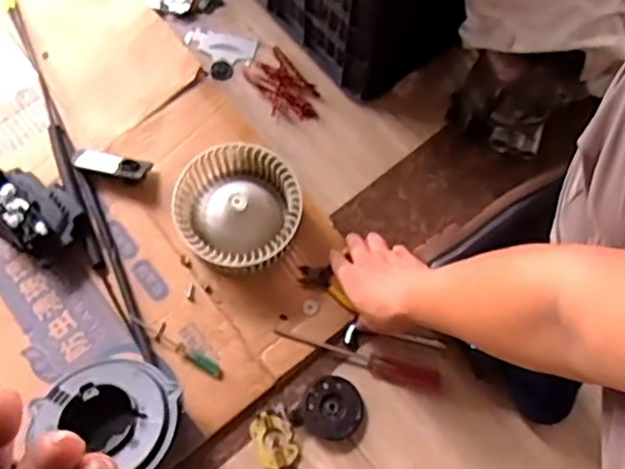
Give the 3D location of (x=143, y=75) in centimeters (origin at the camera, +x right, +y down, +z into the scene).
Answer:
(-22.2, -20.8, 85.5)

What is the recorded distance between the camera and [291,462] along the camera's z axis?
0.73 m

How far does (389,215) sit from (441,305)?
0.29 meters

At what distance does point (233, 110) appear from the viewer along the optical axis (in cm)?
85.6

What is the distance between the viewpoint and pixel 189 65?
0.84 metres

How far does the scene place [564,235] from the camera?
1.694 feet

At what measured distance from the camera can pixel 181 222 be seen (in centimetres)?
74.0

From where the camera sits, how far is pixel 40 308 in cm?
77.3

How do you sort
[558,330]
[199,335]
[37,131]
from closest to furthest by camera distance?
[558,330], [199,335], [37,131]

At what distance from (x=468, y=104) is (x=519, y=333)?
0.47m

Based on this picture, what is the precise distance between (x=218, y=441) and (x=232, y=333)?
12.1cm

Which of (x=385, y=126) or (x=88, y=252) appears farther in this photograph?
(x=385, y=126)

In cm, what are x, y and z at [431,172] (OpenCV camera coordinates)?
(15.8, -8.3, 87.4)

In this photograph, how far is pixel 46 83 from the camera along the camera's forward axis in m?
0.86

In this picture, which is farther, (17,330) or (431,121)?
(431,121)

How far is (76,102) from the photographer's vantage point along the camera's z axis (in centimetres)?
85.9

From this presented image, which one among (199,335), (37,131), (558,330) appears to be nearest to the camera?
(558,330)

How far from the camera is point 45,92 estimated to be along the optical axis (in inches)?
33.86

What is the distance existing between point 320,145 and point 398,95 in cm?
13.3

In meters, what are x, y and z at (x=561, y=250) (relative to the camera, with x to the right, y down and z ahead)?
(0.166, 0.011, 0.440)

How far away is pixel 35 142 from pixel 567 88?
2.134ft

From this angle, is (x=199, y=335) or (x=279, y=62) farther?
(x=279, y=62)

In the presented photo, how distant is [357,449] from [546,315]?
0.38 m
